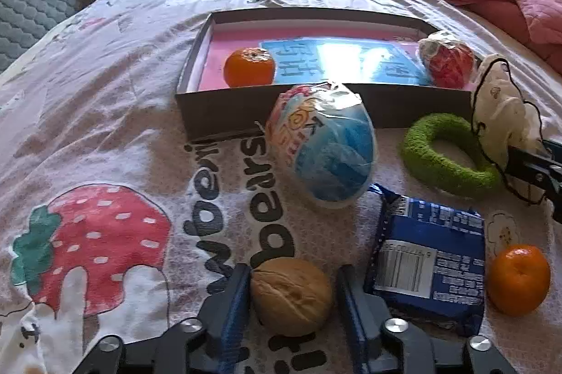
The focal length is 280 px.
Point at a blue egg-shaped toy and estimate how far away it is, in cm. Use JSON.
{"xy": [324, 146], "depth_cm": 11.2}
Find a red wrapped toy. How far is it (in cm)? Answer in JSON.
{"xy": [448, 61], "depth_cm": 20.9}
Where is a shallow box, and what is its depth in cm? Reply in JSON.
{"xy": [219, 110], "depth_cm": 16.8}
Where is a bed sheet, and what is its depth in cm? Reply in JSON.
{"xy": [73, 115], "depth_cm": 19.3}
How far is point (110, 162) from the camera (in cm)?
16.3
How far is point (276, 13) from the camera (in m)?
0.309
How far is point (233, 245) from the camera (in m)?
0.130
